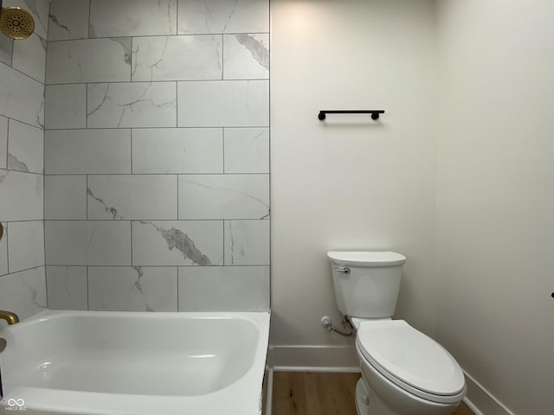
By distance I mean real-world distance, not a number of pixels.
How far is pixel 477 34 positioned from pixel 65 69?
2237mm

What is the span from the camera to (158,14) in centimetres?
132

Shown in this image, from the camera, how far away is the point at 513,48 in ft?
3.09

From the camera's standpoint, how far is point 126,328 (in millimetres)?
1285

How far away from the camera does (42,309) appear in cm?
133

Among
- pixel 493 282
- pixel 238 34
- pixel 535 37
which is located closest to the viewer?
pixel 535 37

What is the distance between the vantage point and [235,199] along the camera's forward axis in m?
1.33

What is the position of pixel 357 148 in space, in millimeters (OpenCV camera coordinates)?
(492, -360, 1374)

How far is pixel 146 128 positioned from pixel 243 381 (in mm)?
1356

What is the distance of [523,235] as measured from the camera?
0.92 m

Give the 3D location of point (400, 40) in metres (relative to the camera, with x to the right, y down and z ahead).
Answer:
(0.74, -1.01, 1.36)

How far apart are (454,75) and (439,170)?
1.70 ft

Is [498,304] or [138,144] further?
[138,144]

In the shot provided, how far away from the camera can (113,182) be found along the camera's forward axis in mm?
1325

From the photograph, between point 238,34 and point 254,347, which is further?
point 238,34

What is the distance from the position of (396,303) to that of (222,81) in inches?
67.5

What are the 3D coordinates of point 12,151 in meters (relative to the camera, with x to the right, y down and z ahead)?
(-1.36, -0.29, 1.16)

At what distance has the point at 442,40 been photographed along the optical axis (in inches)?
52.0

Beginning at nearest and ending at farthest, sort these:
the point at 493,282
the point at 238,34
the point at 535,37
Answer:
1. the point at 535,37
2. the point at 493,282
3. the point at 238,34

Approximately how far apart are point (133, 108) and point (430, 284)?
2.08 meters

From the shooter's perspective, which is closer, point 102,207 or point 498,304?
point 498,304

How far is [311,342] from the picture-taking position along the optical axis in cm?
140

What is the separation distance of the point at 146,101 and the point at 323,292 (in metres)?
1.55
